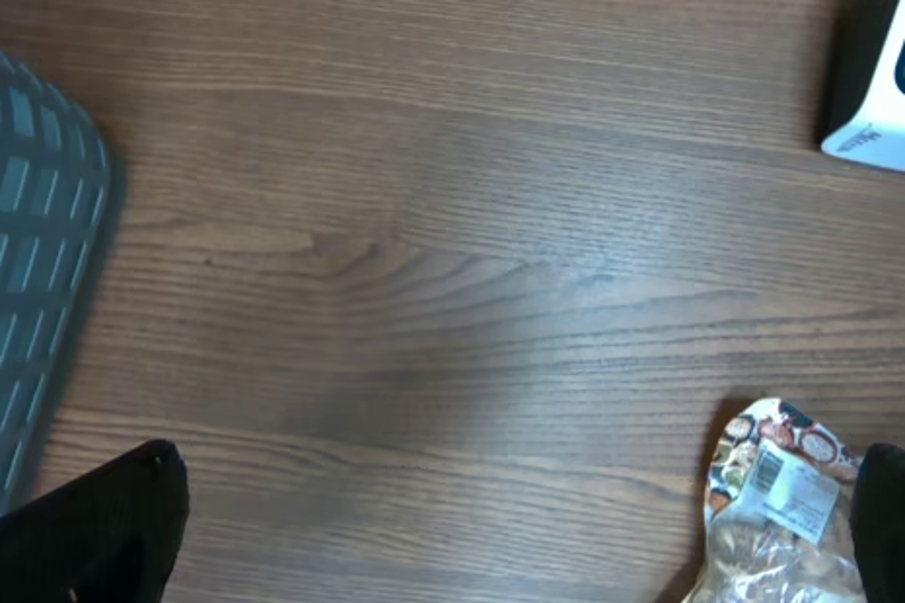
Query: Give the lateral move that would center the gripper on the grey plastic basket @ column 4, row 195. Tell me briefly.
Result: Looks like 22.0 cm left.
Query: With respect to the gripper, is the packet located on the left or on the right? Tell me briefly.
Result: Right.
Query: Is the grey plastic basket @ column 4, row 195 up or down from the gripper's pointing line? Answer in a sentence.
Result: Shift down.
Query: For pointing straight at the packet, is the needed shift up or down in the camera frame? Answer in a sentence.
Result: Nudge it down.
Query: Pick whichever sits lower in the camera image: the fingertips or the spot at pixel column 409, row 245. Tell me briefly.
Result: In the camera image, the fingertips appear lower than the spot at pixel column 409, row 245.
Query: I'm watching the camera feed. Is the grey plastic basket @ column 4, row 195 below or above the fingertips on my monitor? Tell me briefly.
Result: The grey plastic basket @ column 4, row 195 appears above the fingertips in the photo.
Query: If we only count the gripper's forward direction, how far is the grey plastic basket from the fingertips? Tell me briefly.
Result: About 18.4 cm, forward only.
